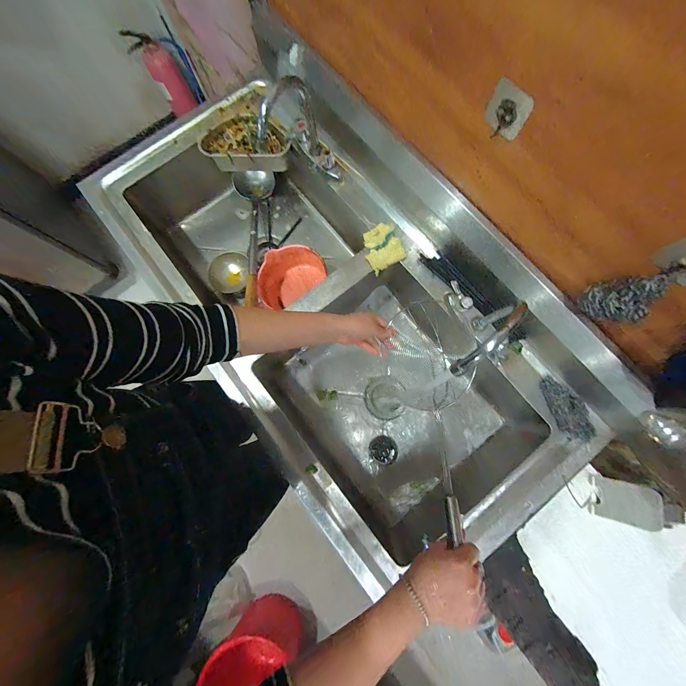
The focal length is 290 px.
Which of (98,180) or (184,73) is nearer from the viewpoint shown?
(98,180)

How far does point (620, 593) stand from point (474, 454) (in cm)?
31.5

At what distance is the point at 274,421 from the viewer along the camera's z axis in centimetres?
61.3

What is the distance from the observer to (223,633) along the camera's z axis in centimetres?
104.1

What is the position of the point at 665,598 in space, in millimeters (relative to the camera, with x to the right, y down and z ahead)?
(565, 447, 510)

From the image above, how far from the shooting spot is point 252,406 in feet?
1.995

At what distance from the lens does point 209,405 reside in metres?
0.566

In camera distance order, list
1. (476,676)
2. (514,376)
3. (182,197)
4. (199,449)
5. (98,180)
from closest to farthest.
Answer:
(199,449), (514,376), (98,180), (182,197), (476,676)

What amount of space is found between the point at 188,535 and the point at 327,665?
0.282 m

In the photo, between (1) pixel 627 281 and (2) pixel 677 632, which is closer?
(1) pixel 627 281

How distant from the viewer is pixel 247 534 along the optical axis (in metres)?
0.513

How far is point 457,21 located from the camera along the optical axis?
0.480 m

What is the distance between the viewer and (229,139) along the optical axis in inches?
28.18

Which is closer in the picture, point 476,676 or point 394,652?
point 394,652

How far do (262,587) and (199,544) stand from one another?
903mm

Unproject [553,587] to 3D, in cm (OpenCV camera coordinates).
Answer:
(37.9, 44.1, 52.5)

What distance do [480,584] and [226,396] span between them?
50.3 cm

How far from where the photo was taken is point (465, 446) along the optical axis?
0.733m

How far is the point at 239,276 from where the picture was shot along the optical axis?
82.2 cm

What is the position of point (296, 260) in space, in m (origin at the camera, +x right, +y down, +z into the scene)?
(-0.125, -0.219, 0.773)

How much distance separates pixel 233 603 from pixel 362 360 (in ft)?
3.605

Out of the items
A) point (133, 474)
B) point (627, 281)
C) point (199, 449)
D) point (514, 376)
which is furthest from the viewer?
point (514, 376)

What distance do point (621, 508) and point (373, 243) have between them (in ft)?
2.220
